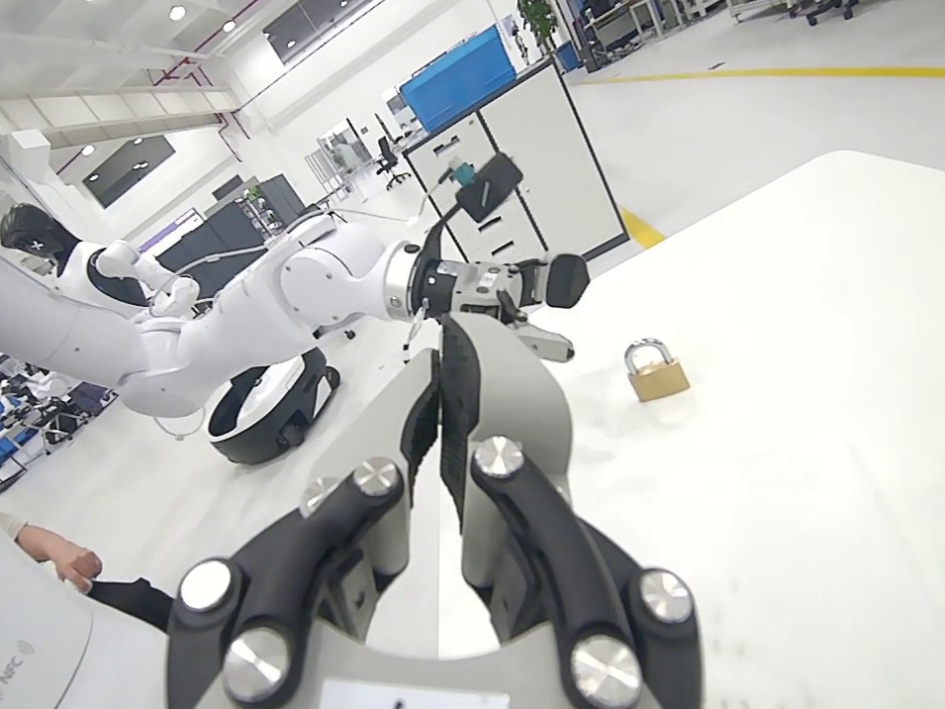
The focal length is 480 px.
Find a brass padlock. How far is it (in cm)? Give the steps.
Location: (664, 378)
Edges: (631, 381), (674, 359)
Apparent size = sqrt((674 - 631)**2 + (381 - 359)**2) = 48 px
Physical size ~ 4.0 cm
Distance from the camera = focal length * physical size / apparent size = 480 * 4.0 / 48 = 40.0 cm
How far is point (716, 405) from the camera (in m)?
0.389
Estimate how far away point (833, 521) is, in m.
0.273
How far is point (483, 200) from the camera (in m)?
0.372
